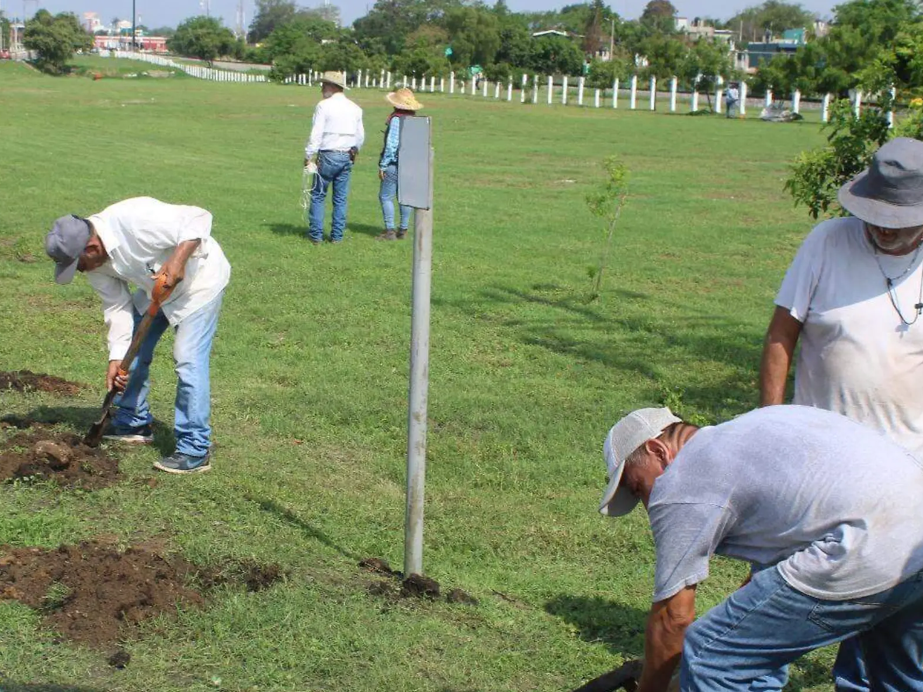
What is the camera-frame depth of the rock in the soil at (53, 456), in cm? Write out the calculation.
Edge pixels: (34, 452), (72, 452)
Actual size parallel to the image plane ≈ 19.8 cm
Apparent size = 72 − 34 = 38 px
Focal length ≈ 1190 px
Depth = focal length × actual size ÷ apparent size = 1190 × 19.8 ÷ 38 = 620.1 cm
